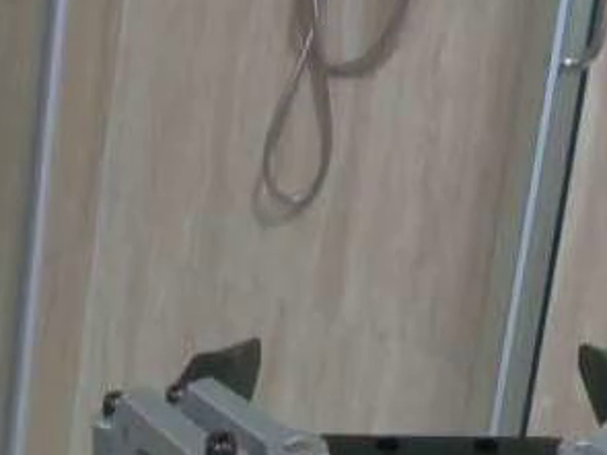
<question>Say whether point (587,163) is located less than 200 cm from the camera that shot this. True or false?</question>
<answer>True.</answer>
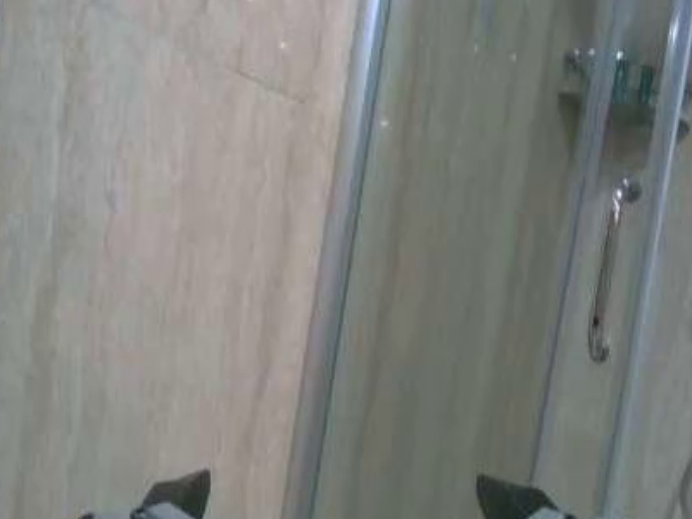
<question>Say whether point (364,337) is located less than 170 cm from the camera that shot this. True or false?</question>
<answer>True.</answer>
